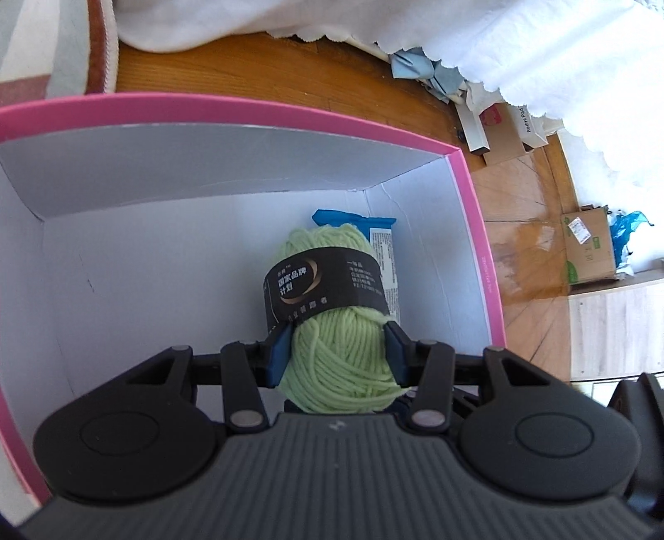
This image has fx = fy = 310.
[request] Find a brown cardboard box. Give the pixel, then the depth in centimeters. If something is missing from the image, reply NOT_FOUND.
[reply] 587,245, 115.4 cm
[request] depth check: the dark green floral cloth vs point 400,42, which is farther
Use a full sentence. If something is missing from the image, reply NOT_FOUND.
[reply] NOT_FOUND
[request] Where in the image do you see a pink-rimmed white box, and how far from the camera (in centimeters)? If something is missing from the image, reply NOT_FOUND.
[reply] 248,111, 10.9 cm
[request] Estimate the distance that separates point 447,45 and point 448,111. Tell me briefly.
[reply] Straight-line distance, point 447,45 to point 448,111: 21.9 cm.
[request] Under 50 cm from the camera, point 577,349?
[reply] No
[request] Any light green yarn ball in view?
[reply] Yes
